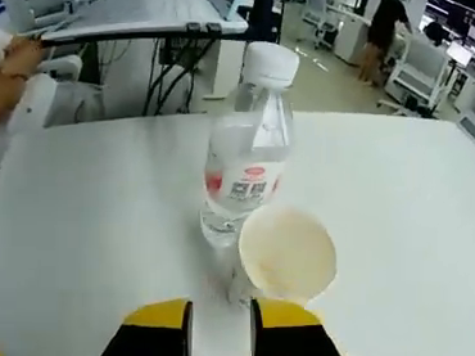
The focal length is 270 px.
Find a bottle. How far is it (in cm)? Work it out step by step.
Location: (250, 135)
Endpoints: (211, 139), (288, 152)
Span in the image = sqrt((288 - 211)^2 + (152 - 139)^2) = 78 px
Actual span: about 5.1 cm
Distance = focal length * actual span / span in the image = 270 * 5.1 / 78 = 17.7 cm
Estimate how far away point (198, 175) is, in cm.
31.2
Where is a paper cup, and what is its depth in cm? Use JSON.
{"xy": [285, 257], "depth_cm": 17.1}
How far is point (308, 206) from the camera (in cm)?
29.9
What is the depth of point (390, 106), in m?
2.525
